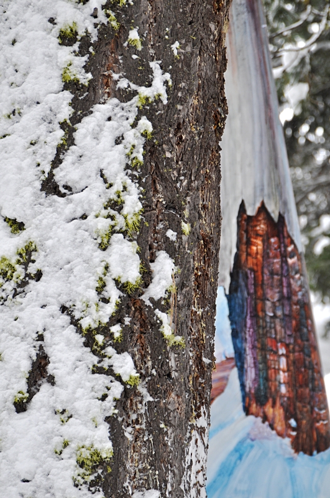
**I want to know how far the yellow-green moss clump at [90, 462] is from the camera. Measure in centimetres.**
Somewhere near 80.6 centimetres.

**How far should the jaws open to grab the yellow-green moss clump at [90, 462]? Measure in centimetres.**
About 6.2 centimetres, judging by the image.

